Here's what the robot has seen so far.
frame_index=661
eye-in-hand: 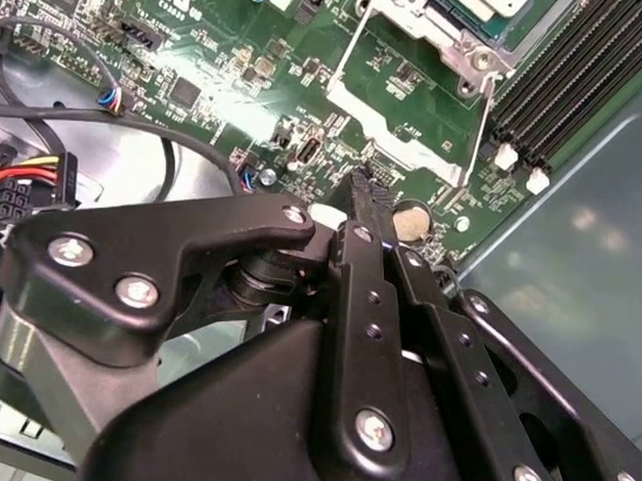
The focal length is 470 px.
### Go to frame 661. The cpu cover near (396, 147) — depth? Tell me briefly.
Approximately 8.4 in.

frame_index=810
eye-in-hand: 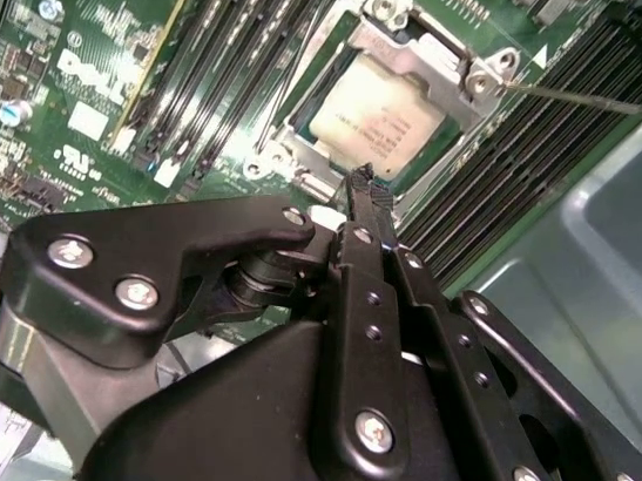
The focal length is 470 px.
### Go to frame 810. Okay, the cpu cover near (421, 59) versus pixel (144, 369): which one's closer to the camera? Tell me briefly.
Pixel (144, 369), by the look of it.

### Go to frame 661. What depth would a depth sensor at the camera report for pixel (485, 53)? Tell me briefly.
Looks like 7.4 in.

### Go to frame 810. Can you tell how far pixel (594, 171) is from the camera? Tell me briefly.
7.8 in, roughly.

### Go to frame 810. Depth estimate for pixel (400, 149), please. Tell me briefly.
Estimated at 7.3 in.

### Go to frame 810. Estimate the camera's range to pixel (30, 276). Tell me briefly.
2.6 in, roughly.

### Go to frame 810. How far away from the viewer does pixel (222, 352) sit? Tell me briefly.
Its depth is about 10.8 in.

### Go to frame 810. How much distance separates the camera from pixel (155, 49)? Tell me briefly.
Its depth is about 6.8 in.

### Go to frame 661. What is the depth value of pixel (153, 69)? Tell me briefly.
Close to 7.9 in.

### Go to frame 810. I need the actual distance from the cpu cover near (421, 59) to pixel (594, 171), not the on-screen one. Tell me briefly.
~3.7 in

